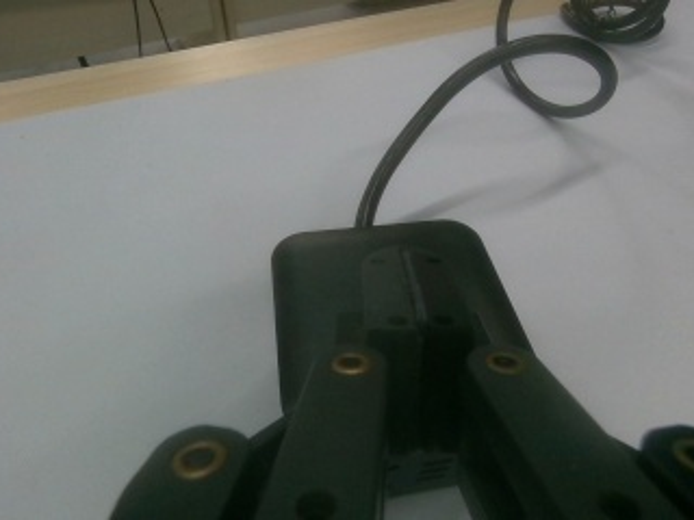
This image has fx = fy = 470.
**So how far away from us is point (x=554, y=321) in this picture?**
186 millimetres.

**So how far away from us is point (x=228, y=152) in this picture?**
254 millimetres.

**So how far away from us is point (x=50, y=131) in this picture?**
266 millimetres.

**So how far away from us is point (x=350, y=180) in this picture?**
240 millimetres.

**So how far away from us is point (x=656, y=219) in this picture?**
225 millimetres.

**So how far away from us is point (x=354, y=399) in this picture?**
66 millimetres.

